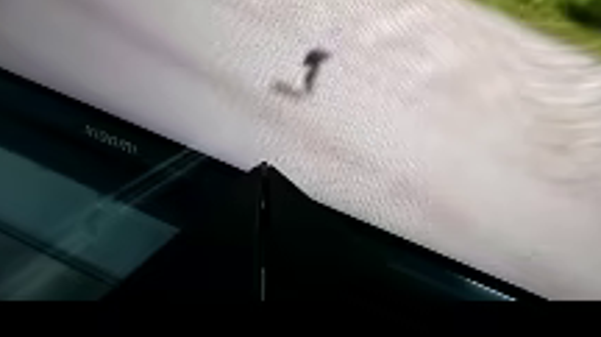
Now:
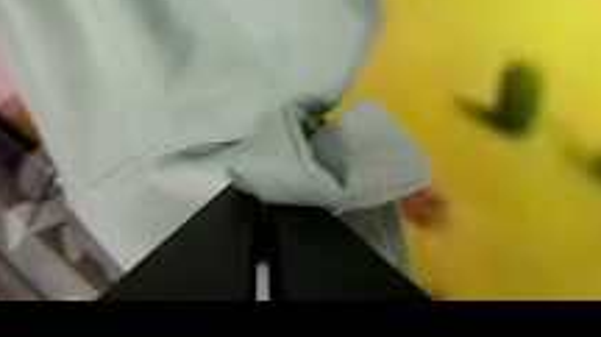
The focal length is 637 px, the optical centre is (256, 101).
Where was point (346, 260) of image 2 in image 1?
on the gripper
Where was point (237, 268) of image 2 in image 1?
on the gripper
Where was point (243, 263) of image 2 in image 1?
on the gripper
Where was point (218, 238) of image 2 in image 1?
on the gripper
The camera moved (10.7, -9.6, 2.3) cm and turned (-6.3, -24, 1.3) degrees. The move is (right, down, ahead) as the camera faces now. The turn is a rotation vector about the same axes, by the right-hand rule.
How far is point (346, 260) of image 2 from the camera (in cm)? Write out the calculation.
Match in image 1: it moves with the camera, so can't triangulate
Depth by eye ~ 13.3 cm
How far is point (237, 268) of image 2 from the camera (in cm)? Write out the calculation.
Match in image 1: it moves with the camera, so can't triangulate
Depth by eye ~ 13.3 cm
